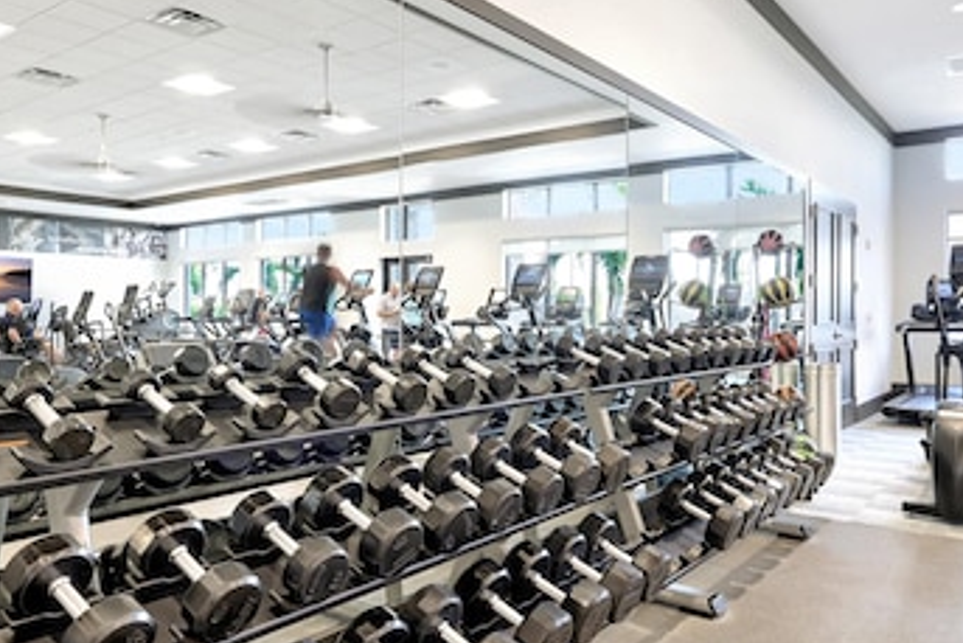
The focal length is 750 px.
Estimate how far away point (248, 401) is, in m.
1.787
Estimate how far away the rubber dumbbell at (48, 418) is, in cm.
144.6
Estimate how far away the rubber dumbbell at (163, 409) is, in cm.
166.2
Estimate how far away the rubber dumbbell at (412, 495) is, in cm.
216.4
